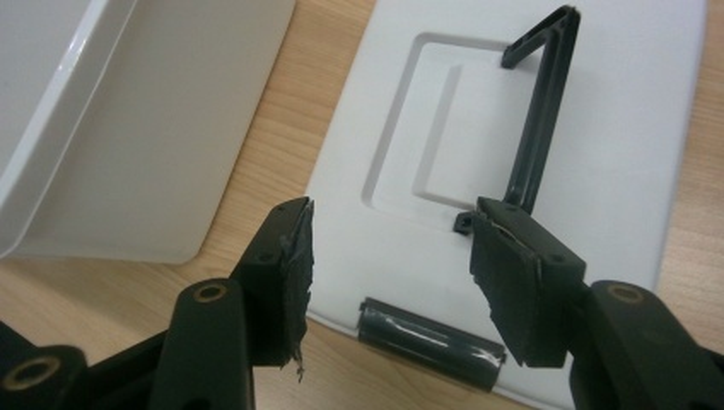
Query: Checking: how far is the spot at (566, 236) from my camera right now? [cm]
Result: 17
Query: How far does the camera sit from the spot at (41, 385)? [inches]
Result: 2
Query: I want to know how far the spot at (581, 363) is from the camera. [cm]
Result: 7
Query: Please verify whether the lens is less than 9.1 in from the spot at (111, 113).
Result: yes
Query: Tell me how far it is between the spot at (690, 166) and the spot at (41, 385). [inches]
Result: 10
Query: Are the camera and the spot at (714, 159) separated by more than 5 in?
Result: yes
